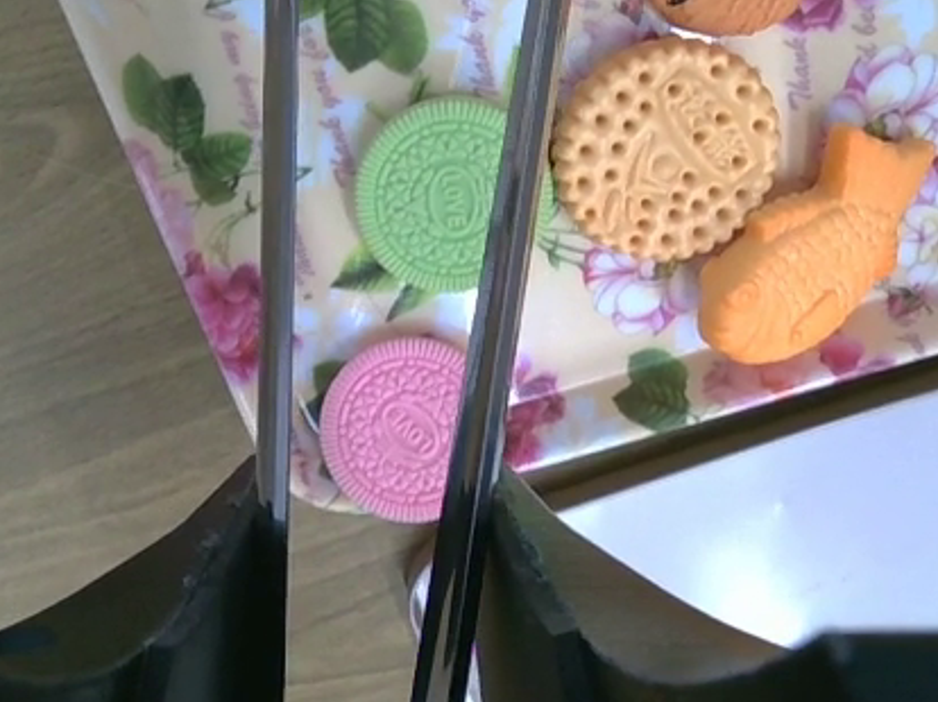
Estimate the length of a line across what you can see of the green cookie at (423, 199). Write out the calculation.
True size ≈ 4.2 cm
Edges: (409, 285), (440, 98)
Size in the image = sqrt((440 - 409)^2 + (285 - 98)^2) = 190 px
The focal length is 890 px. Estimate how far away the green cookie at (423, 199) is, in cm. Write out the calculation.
Depth = focal length * true size / size in the image = 890 * 4.2 / 190 = 19.7 cm
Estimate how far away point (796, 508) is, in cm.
24.0
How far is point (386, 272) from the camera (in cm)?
21.2
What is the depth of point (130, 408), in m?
0.23
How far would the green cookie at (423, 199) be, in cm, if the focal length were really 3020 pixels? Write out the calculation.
Depth = focal length * true size / size in the image = 3020 * 4.2 / 190 = 66.8 cm
